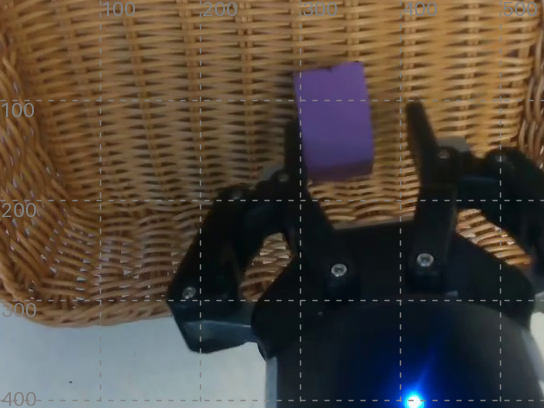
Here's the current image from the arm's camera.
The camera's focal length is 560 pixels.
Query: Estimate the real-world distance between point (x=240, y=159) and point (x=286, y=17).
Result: 7.6cm.
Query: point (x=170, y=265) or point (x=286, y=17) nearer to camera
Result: Point (x=286, y=17).
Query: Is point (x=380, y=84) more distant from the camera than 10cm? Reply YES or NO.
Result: YES.
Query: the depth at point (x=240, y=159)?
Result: 29.4cm.
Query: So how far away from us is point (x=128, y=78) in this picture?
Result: 26.5cm.
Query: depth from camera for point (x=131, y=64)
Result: 26.2cm.
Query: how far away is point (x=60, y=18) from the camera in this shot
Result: 24.9cm.
